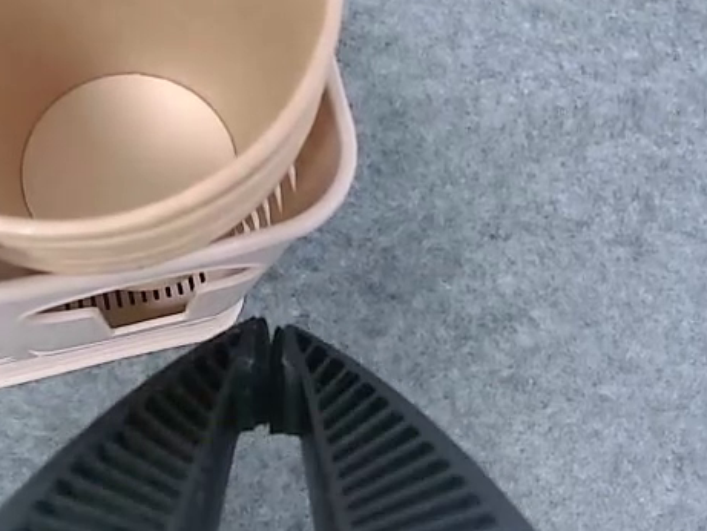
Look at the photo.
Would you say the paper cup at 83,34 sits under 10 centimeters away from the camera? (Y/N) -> N
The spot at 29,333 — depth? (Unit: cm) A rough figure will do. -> Close to 17 centimeters.
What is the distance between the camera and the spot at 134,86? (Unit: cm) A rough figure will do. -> Approximately 17 centimeters.
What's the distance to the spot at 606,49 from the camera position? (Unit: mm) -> About 343 millimeters.
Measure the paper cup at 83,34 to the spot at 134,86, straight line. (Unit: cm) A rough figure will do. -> About 2 centimeters apart.
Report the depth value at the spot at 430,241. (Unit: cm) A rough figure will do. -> 30 centimeters, roughly.
